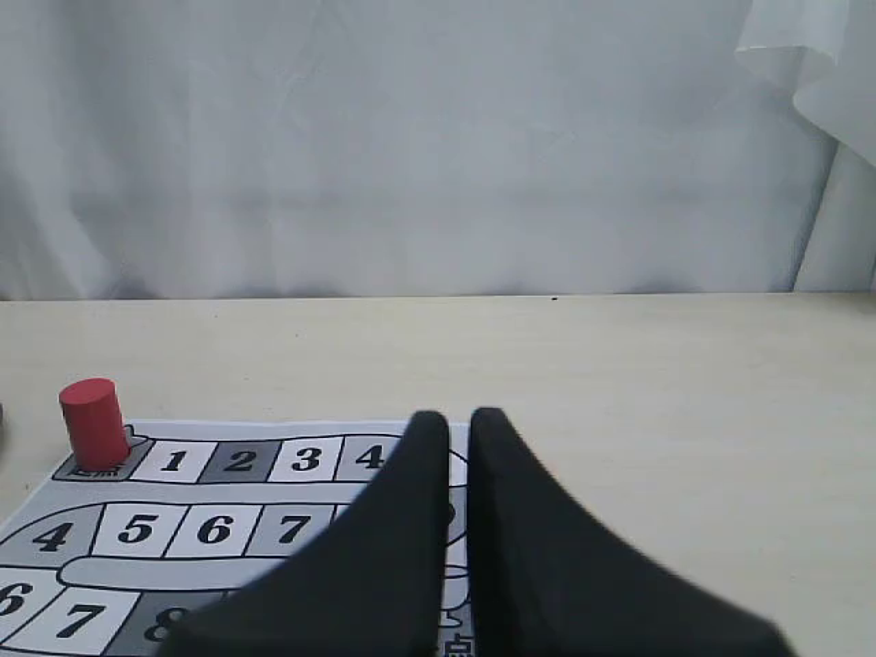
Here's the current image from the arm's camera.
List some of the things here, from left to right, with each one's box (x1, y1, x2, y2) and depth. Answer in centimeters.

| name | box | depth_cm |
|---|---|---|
| numbered board mat | [0, 420, 474, 657] | 39.4 |
| red cylinder | [59, 378, 130, 471] | 45.6 |

